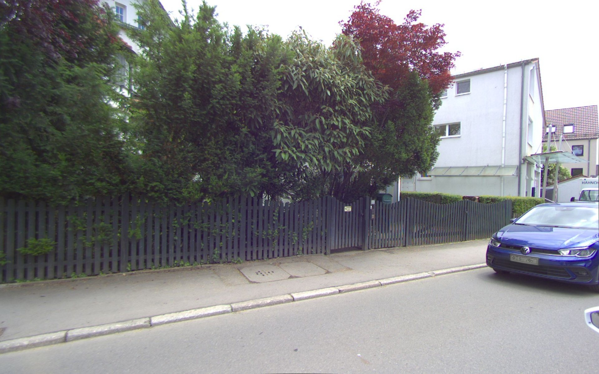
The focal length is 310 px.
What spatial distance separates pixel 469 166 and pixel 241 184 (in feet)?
60.5

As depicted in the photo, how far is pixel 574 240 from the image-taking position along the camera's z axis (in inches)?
209

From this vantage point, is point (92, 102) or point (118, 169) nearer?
point (92, 102)

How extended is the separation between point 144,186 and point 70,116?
56.9 inches

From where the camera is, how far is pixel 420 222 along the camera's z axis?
8.91 metres

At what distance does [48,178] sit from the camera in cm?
466

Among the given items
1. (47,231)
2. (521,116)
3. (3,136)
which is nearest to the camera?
(3,136)

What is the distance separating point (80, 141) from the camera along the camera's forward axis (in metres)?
4.69

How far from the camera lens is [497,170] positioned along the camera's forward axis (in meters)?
18.3

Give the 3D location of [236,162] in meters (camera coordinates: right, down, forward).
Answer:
(-1.23, -0.49, 5.71)

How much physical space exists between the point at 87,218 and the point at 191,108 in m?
2.40

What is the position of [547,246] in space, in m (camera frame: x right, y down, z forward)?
(4.44, 1.00, 5.55)

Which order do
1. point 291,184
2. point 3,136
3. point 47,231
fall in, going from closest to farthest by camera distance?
point 3,136, point 47,231, point 291,184

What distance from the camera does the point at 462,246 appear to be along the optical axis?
8429mm

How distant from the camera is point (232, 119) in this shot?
551 centimetres

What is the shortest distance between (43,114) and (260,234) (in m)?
4.11

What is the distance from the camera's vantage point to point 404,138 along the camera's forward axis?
24.9 ft

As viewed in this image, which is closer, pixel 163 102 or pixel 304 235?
pixel 163 102

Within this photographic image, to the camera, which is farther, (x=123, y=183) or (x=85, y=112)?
(x=123, y=183)

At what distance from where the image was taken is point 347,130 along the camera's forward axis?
665cm

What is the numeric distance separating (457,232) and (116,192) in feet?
31.1

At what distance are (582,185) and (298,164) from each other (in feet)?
73.0

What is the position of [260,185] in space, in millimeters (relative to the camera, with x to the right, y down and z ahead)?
(-898, -78, 6595)
